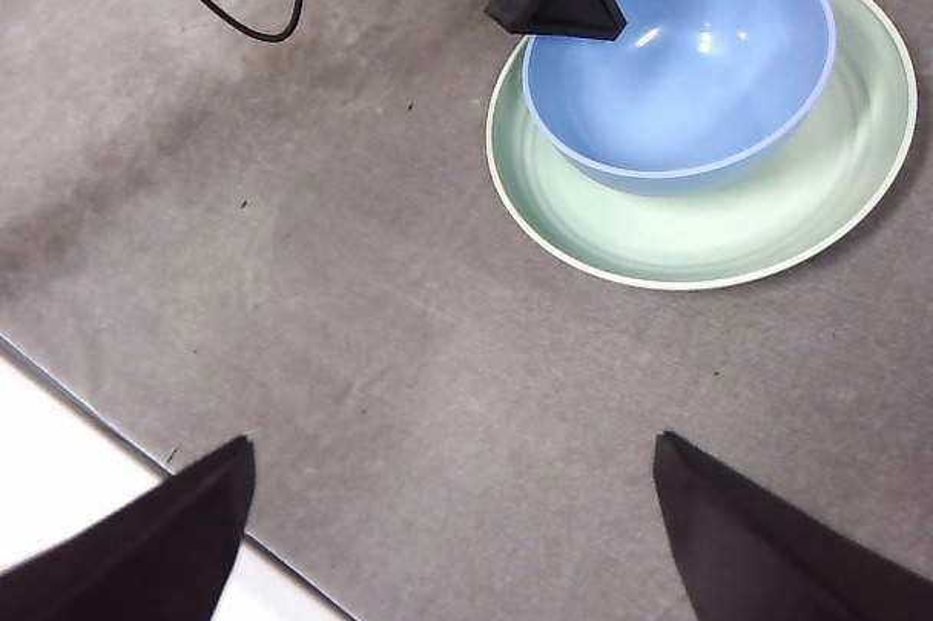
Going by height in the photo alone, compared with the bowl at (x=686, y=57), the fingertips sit lower.
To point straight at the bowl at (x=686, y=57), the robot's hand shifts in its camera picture up.
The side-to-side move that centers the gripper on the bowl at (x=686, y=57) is 5.0 inches right.
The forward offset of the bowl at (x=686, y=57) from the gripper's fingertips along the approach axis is 11.7 inches.
